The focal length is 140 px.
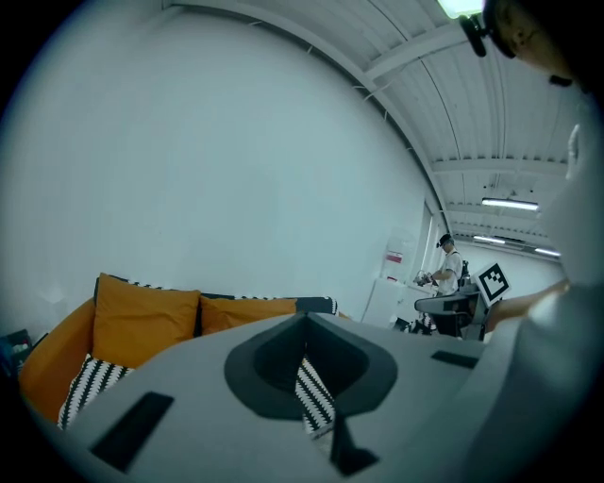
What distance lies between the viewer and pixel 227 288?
73.6 centimetres

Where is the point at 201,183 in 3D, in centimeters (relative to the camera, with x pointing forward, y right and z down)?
(60.1, -51.2, -30.0)

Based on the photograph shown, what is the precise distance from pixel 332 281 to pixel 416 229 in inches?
76.78

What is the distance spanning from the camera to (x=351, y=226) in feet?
3.816

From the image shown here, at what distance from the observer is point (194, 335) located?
1.680ft

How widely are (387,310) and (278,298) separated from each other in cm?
117.7

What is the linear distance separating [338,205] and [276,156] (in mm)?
565

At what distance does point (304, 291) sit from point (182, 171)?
3.447 feet

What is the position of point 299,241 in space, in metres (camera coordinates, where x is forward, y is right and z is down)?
(0.932, -0.021, -0.005)

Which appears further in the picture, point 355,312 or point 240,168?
point 355,312

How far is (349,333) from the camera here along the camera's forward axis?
73 mm

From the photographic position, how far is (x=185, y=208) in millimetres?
580

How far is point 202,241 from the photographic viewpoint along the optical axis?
644 mm

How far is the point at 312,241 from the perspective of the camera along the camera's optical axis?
3.228 feet

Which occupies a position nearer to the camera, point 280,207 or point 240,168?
point 240,168

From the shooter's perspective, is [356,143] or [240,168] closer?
[240,168]

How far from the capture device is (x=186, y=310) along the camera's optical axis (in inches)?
19.33
